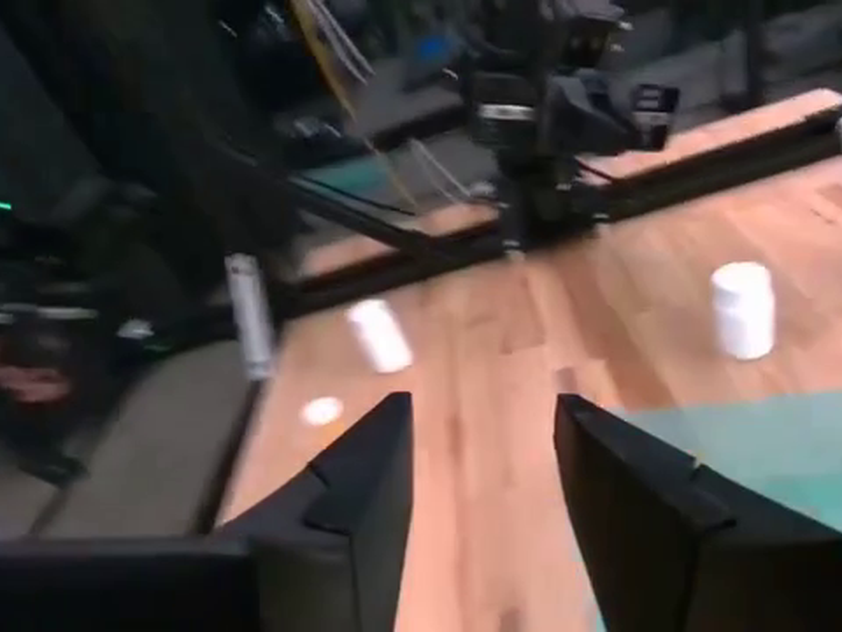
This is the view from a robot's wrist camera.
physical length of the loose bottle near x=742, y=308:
8.0 cm.
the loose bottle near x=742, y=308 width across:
4.3 cm.
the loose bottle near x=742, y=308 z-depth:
42.7 cm.
